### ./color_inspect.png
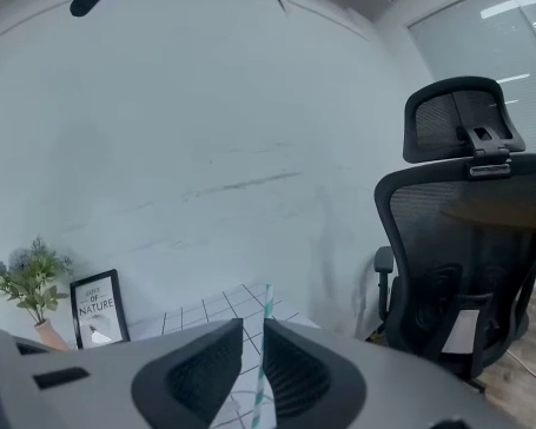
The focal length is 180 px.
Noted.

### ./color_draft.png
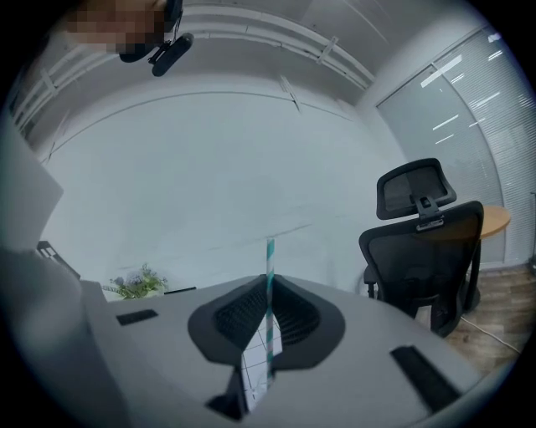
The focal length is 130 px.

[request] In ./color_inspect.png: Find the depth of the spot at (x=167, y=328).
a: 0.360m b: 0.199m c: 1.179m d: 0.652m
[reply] a: 0.360m
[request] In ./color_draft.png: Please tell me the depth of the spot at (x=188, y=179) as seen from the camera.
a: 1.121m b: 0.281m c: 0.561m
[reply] c: 0.561m
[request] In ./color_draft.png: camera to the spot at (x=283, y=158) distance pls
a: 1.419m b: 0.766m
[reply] b: 0.766m
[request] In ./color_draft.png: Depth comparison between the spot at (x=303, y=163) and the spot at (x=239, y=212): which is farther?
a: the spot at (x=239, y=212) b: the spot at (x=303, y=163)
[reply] b: the spot at (x=303, y=163)
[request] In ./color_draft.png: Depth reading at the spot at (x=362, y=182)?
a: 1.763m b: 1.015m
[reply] b: 1.015m
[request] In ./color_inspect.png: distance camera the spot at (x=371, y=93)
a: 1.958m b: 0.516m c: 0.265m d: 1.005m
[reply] d: 1.005m
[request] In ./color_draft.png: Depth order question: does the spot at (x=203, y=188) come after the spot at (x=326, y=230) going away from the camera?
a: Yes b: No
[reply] b: No
